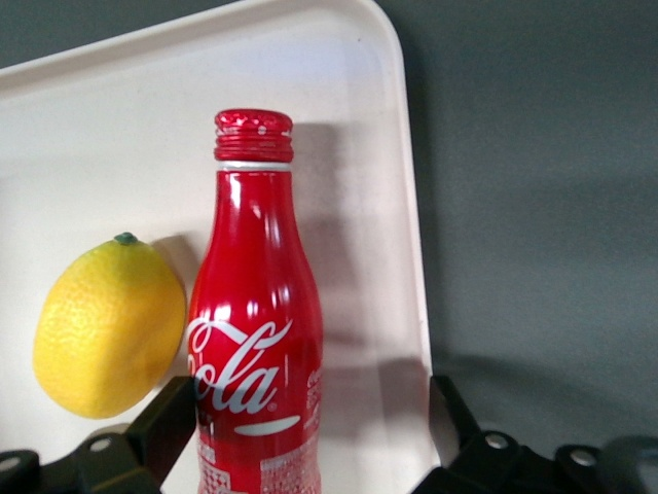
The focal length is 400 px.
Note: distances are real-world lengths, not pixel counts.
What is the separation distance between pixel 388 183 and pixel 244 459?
122mm

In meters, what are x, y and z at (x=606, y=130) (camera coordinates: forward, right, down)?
(0.150, 0.105, -0.045)

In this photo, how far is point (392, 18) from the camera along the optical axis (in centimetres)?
16.7

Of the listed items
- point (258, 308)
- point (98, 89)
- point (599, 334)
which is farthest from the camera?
point (98, 89)

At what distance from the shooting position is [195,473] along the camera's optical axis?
21.5 centimetres

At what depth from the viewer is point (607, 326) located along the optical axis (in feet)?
0.521

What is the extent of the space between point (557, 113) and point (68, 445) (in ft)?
1.031

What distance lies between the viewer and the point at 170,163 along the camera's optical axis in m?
0.198

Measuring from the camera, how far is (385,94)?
16.9 centimetres

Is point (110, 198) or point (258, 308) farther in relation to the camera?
point (110, 198)

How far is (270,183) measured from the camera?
0.458 ft

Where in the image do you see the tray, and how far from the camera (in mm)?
(124, 135), 204 mm

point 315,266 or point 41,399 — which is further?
point 41,399

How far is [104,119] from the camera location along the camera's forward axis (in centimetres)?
20.6

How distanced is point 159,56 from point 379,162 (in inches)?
4.80

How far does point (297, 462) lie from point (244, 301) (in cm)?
6.7

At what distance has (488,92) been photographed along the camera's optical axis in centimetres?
15.9

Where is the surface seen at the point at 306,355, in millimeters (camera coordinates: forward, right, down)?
(144, -10, 39)

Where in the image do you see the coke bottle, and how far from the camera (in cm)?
(258, 341), 13.3 cm
